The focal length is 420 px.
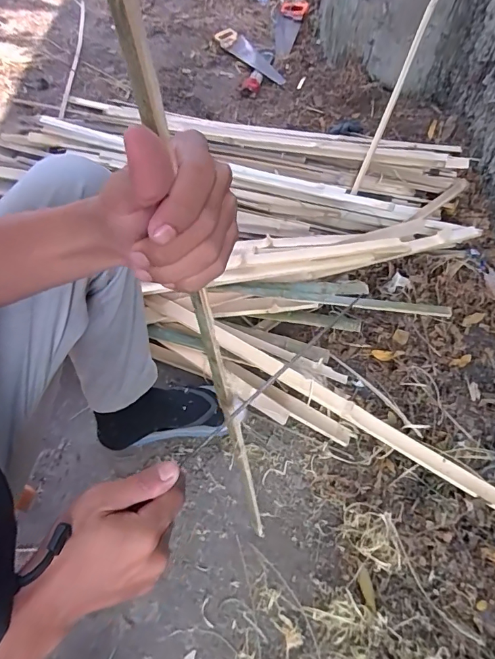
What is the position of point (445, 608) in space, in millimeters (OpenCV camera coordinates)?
(286, 404, 607)

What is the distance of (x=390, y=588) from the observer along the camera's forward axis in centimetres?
63.5

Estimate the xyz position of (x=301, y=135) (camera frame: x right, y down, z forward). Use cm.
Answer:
(15.2, -54.4, 117.5)

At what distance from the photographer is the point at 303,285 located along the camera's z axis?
33.37 inches

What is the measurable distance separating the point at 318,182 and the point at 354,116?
39.9cm

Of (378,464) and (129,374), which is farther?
(378,464)

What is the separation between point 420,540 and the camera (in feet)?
2.191

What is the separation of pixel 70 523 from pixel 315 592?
500 millimetres

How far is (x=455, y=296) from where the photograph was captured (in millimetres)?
868

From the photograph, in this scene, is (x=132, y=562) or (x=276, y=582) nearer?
(x=132, y=562)

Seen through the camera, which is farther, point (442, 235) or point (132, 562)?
point (442, 235)

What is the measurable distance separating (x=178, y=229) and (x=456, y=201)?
1.010 meters

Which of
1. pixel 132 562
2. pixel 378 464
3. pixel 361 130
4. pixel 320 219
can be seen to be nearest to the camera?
pixel 132 562

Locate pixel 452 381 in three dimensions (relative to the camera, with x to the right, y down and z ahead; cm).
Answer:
(40.8, 10.4, 83.5)

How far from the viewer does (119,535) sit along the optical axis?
0.301 m

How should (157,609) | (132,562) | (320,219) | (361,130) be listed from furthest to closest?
(361,130) > (320,219) > (157,609) > (132,562)

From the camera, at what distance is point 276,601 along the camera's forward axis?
2.097 ft

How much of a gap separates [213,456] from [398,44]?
4.338 feet

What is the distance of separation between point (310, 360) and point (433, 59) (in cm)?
113.3

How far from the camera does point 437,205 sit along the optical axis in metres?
0.994

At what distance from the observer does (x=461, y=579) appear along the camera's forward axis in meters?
0.625

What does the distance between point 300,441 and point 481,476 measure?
0.999 ft

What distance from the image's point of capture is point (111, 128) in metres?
1.205
